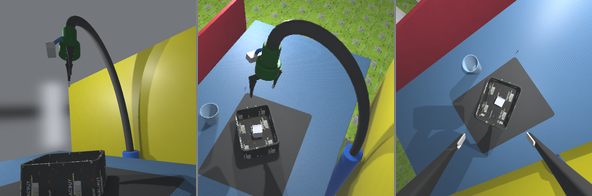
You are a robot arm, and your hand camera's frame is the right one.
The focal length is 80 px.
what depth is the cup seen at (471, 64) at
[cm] 44.6 cm.
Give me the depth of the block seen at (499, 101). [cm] 40.6 cm.
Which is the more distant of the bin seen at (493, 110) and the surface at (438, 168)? The bin seen at (493, 110).
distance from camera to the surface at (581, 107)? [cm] 38.8 cm.
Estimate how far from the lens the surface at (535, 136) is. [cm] 42.8 cm.
